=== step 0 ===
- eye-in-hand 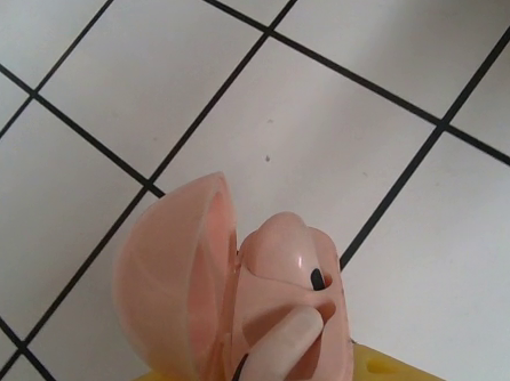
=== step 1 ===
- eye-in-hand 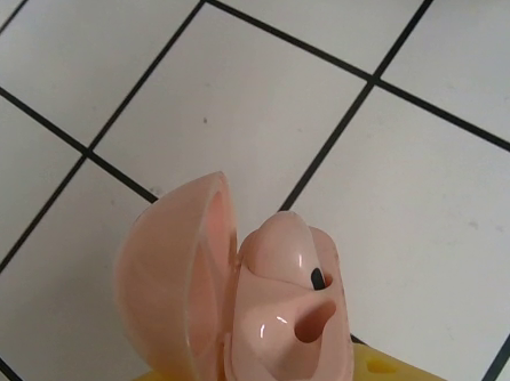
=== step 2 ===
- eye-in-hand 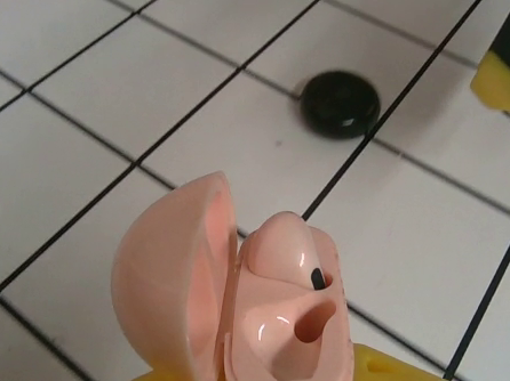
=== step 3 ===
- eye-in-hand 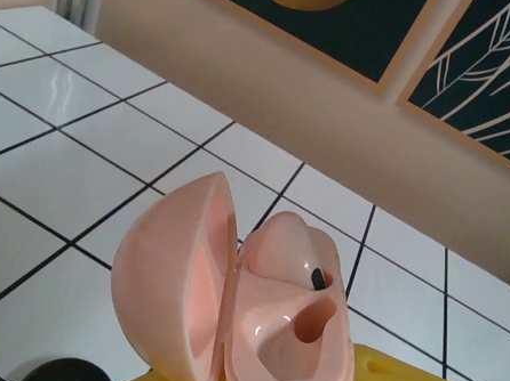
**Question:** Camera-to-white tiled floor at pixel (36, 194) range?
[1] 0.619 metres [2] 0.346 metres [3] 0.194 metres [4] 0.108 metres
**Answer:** 2

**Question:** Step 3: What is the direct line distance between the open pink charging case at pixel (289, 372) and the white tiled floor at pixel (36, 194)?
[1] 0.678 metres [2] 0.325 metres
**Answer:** 2

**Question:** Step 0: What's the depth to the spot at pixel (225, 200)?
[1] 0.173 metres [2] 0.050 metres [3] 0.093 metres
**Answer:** 3

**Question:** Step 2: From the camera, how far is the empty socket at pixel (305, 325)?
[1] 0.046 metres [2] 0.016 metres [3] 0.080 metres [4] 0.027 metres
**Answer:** 3

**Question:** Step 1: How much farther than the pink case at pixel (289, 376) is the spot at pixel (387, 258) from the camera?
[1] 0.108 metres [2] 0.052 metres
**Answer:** 1

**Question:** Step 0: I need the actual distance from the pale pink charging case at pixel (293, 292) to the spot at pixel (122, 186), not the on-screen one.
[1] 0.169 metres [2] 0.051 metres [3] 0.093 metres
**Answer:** 1

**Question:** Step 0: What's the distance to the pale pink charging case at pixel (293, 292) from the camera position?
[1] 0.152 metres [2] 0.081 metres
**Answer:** 2

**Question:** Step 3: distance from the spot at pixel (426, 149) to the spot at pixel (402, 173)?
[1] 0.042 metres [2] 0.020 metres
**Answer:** 1

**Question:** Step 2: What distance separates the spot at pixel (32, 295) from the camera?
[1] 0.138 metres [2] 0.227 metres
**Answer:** 2

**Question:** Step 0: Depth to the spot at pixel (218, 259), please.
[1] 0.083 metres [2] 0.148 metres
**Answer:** 1

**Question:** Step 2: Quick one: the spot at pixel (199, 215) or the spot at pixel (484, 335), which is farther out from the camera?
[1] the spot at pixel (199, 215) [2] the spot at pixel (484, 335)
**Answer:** 2

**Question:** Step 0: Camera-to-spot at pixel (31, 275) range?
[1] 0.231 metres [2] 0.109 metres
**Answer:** 1

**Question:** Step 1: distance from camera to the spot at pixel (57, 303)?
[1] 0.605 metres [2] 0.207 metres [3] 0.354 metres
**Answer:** 2

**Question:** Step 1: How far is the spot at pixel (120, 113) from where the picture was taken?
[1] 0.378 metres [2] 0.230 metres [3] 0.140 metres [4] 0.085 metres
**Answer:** 2

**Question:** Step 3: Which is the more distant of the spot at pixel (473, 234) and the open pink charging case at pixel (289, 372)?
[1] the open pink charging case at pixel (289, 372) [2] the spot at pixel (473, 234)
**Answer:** 2

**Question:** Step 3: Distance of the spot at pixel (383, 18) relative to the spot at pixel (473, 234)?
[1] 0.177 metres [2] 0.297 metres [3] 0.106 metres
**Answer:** 2

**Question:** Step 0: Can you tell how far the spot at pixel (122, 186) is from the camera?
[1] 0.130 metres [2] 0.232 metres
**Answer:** 2

